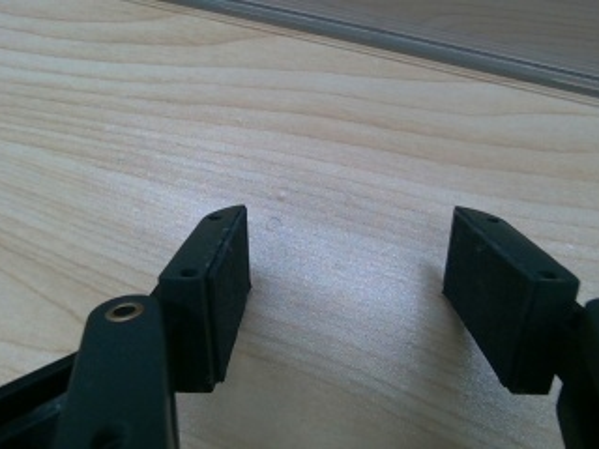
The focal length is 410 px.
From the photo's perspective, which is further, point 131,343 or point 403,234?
point 403,234

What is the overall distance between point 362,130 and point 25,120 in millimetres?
117

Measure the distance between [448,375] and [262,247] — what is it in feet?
0.20

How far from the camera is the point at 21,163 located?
0.14 m

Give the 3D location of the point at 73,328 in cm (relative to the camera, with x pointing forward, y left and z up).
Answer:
(11.0, 6.0, -2.8)

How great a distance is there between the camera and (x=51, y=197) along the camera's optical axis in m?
0.13

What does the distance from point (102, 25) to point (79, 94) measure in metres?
0.04

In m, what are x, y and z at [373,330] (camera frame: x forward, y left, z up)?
(0.108, -0.020, -0.028)

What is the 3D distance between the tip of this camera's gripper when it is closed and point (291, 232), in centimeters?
1.9

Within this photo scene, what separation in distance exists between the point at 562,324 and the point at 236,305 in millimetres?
60

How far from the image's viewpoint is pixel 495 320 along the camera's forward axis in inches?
2.91

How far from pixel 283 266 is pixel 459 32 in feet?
0.40

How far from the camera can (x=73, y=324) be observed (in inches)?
4.35

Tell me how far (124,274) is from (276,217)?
1.81 inches

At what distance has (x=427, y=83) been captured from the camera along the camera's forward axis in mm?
148

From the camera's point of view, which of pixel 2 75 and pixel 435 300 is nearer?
pixel 435 300

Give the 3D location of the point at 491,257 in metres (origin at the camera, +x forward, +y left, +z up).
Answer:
(0.076, -0.036, -0.006)

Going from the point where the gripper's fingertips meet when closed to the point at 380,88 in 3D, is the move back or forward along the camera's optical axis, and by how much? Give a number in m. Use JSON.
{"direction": "forward", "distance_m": 0.036}

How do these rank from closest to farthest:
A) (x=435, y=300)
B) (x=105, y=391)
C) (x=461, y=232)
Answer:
1. (x=105, y=391)
2. (x=461, y=232)
3. (x=435, y=300)

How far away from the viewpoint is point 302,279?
11.5 centimetres

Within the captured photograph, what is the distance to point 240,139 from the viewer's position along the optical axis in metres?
0.14

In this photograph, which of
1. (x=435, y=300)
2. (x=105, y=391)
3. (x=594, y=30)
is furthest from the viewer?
(x=594, y=30)

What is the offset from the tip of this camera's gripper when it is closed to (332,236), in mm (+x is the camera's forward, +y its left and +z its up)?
(9, 4, 3)

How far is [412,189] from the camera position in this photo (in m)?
0.13

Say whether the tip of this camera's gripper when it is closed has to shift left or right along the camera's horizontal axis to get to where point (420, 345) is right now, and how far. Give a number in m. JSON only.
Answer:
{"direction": "right", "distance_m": 0.019}

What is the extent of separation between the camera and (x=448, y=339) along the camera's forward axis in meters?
0.11

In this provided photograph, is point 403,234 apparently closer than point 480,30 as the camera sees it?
Yes
